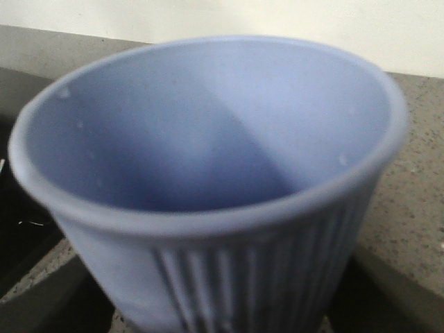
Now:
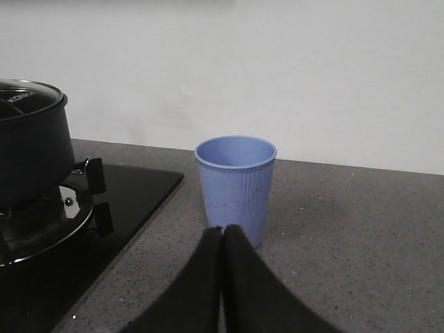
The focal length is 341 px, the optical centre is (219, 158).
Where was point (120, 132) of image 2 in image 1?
[117, 33]
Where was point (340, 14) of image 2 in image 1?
out of view
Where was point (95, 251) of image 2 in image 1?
out of view
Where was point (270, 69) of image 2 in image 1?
out of view
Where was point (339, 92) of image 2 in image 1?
out of view
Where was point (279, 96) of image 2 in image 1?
out of view
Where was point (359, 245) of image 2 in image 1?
out of view
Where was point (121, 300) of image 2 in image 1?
out of view
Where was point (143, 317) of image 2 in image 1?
on the gripper
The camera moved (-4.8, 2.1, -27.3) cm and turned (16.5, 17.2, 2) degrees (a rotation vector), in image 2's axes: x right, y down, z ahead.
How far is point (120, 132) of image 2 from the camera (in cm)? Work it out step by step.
Match in image 1: (117, 33)
Lens distortion: small
With the camera's turn undone = (117, 33) rotated by (-16.5, -17.2, -2) degrees = (-2, 133)
Shift in x = -2 - 120 = -122 px
Pixels from centre = -2 - 219 = -221 px
Depth = (focal length * move right - pixels from centre * move ahead) / shift = (341 * (-4.8) - (-221) * (-27.3)) / (-122) = (-1636.8 - 6033.3) / (-122) = -7670.1 / (-122) = 62.9 cm
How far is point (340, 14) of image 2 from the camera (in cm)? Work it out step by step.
Match in image 1: out of view, so can't triangulate
Estimated depth ~ 46.5 cm
